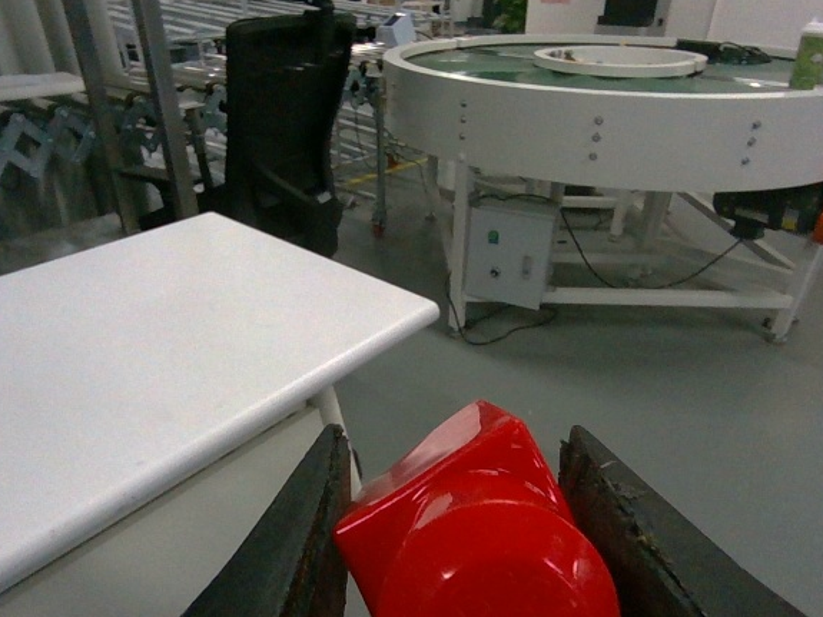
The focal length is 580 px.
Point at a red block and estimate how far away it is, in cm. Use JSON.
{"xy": [485, 550], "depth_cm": 6.5}
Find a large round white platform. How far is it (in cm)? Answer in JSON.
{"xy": [609, 112], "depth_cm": 144.3}
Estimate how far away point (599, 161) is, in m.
1.502
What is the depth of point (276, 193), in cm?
151.9
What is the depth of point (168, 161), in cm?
123.4
